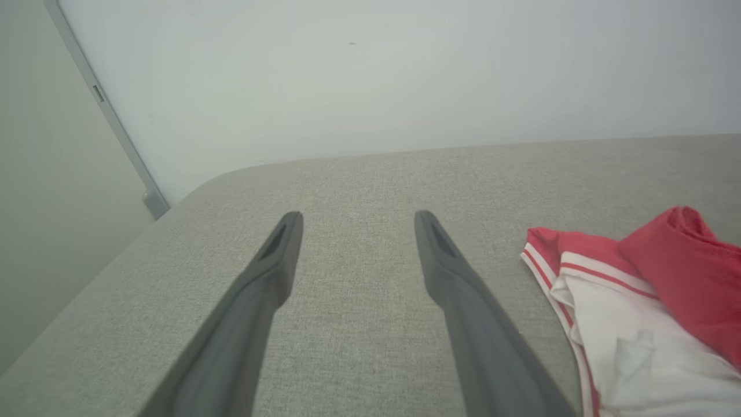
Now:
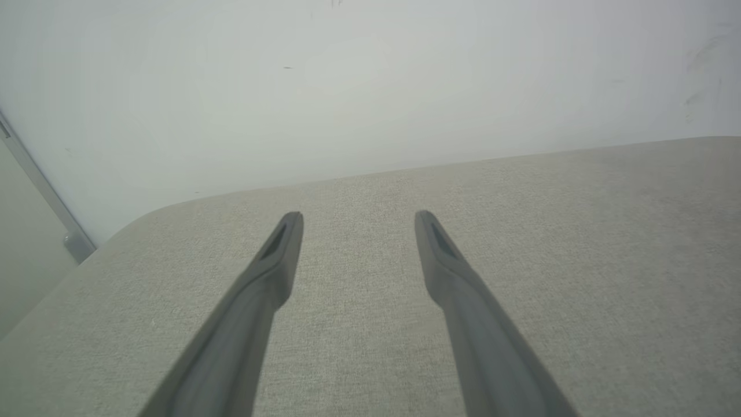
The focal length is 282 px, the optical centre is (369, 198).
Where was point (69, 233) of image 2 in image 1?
[148, 190]
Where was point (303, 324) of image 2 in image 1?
[373, 269]
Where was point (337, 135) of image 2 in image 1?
[395, 111]
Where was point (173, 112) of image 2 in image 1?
[245, 84]
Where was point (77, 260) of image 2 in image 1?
[153, 217]
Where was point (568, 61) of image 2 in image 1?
[647, 42]
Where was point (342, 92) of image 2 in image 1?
[404, 68]
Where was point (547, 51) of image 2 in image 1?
[624, 31]
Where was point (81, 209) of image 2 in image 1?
[159, 171]
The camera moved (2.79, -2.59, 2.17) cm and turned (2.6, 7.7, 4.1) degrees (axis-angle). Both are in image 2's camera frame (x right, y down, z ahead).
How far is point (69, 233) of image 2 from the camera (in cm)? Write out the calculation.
Same point in image 1: (148, 190)
Lens distortion: too large to triangulate
Estimated depth ≈ 66.3 cm
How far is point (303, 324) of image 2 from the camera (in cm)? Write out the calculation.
Same point in image 1: (373, 269)
Lens distortion: small
Corrected for the turn = (373, 269) rotated by (-2.6, -7.7, -4.1) degrees = (340, 284)
Shift in y = 284 - 324 = -40 px
Pixels from centre = 284 - 198 = 86 px
Depth = (focal length * move down - pixels from centre * move ahead) / shift = (282 * (-2.59) - 86 * 2.17) / (-40) = (-730.38 - 186.62) / (-40) = -917 / (-40) = 22.9 cm
